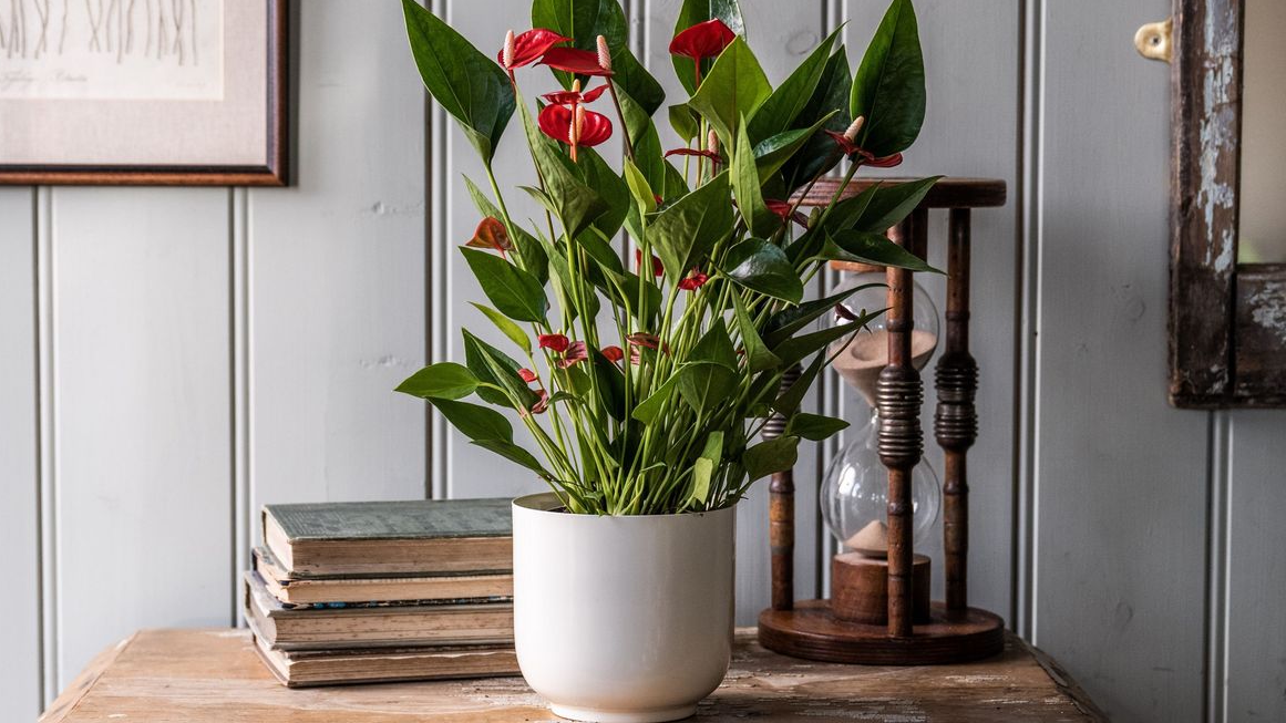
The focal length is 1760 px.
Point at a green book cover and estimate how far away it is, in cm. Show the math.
Position in the image: (393, 519)
Opposite edges: (266, 516), (512, 519)
Apparent size = √((512 − 266)² + (519 − 516)²) = 246 px
Actual size ≈ 15.1 cm
Depth = focal length × actual size / apparent size = 1760 × 15.1 / 246 = 108.0 cm
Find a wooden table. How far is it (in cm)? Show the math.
Position in the image: (739, 698)
Opposite edges: (67, 689), (1097, 714)
Apparent size = √((1097 − 67)² + (714 − 689)²) = 1030 px
Actual size ≈ 59.8 cm
Depth = focal length × actual size / apparent size = 1760 × 59.8 / 1030 = 102.2 cm
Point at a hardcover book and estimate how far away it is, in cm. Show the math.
Position in the image: (374, 622)
Opposite edges: (249, 620), (511, 628)
Apparent size = √((511 − 249)² + (628 − 620)²) = 262 px
Actual size ≈ 15.4 cm
Depth = focal length × actual size / apparent size = 1760 × 15.4 / 262 = 103.5 cm
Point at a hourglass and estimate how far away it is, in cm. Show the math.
Position in the image: (891, 468)
Opposite edges: (870, 659), (937, 183)
Apparent size = √((937 − 870)² + (659 − 183)²) = 481 px
Actual size ≈ 29.8 cm
Depth = focal length × actual size / apparent size = 1760 × 29.8 / 481 = 109.0 cm
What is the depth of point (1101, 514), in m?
1.203
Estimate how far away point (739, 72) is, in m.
0.859
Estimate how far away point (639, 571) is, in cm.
93.5
